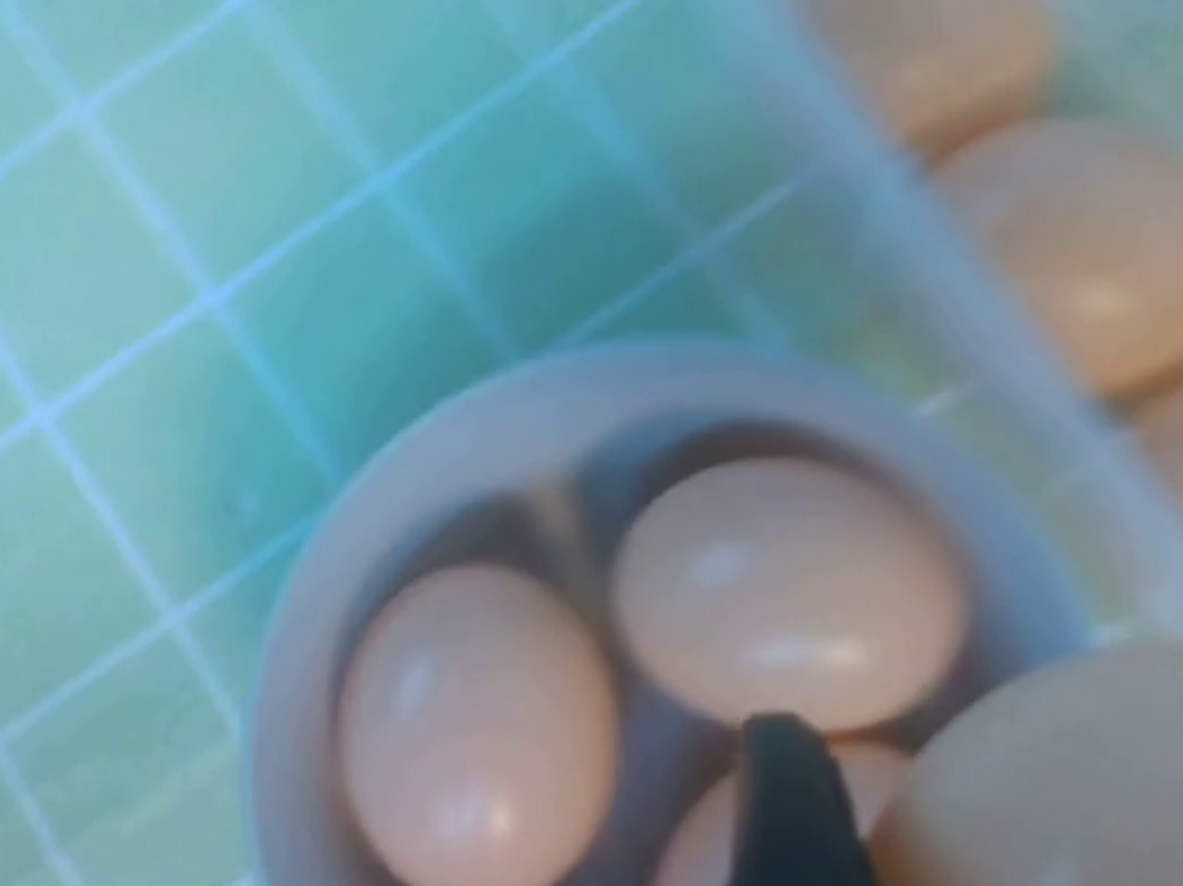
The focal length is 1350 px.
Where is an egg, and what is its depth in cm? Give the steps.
Position in the image: (475, 702)
Edges: (338, 737), (617, 737)
Size in the image = 617 - 338 = 279 px
Real size ≈ 4.3 cm
Depth = focal length · real size / size in the image = 1350 · 4.3 / 279 = 20.8 cm
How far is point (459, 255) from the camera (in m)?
0.262
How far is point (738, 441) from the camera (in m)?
0.217
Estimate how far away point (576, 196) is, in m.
0.260
